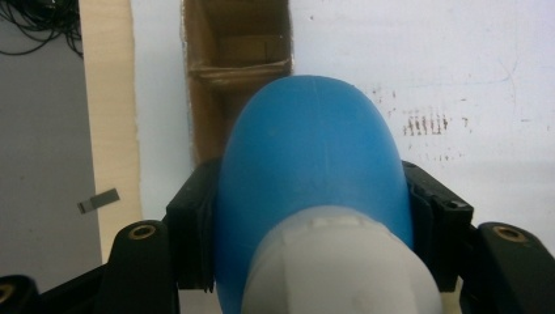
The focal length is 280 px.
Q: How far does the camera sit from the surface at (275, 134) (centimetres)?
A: About 8.3 centimetres
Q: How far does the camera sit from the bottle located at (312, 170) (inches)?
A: About 3.0 inches
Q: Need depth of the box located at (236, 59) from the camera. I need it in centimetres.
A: About 42.5 centimetres
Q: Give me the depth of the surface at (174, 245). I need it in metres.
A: About 0.076 metres
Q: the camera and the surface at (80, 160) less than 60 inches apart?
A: Yes
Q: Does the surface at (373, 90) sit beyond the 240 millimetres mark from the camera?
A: Yes
